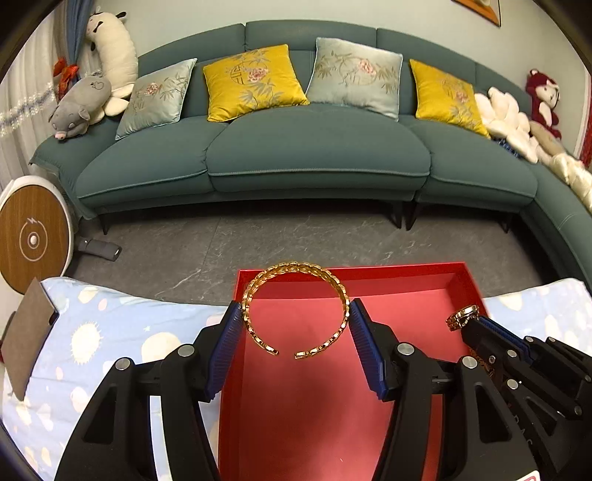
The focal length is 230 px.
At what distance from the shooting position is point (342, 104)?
2.699 feet

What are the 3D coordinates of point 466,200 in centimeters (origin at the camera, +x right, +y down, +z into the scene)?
(63.6, -18.2, 67.8)

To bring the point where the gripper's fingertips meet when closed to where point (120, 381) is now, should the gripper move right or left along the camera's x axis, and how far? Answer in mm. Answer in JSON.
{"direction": "left", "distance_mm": 56}

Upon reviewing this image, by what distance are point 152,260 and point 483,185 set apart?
1293mm

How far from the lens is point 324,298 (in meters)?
0.234

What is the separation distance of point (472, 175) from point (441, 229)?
0.331 meters

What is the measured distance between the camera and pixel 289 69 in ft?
2.625

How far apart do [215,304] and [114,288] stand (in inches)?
18.60

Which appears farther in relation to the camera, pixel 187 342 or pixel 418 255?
pixel 418 255

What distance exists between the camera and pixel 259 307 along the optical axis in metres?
0.228

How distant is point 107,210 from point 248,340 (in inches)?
38.40

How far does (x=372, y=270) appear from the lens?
0.207 m

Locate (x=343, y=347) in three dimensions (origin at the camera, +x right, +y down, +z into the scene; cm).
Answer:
(4.3, 9.3, 19.9)

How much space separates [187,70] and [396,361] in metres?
1.270

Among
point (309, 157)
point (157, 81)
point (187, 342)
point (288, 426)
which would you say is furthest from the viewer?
point (157, 81)

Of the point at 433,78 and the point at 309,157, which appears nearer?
the point at 309,157

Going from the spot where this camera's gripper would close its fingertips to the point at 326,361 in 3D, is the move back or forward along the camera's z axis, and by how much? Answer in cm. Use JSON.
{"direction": "forward", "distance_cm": 6.0}

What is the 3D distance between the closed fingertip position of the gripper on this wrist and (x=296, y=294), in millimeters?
99

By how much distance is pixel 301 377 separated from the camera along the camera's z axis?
0.589 ft

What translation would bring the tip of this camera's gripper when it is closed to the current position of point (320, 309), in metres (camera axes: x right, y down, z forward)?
(0.024, 0.026, 0.096)

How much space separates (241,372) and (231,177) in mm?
577

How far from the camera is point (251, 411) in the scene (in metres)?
0.156

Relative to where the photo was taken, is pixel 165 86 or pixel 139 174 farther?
pixel 165 86

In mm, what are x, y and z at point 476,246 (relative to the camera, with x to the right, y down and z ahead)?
(804, -8, 801)

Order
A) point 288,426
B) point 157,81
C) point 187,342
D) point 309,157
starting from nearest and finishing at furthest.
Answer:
1. point 288,426
2. point 187,342
3. point 309,157
4. point 157,81

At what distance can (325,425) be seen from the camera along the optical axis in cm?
14.9

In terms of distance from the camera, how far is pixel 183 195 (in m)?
0.700
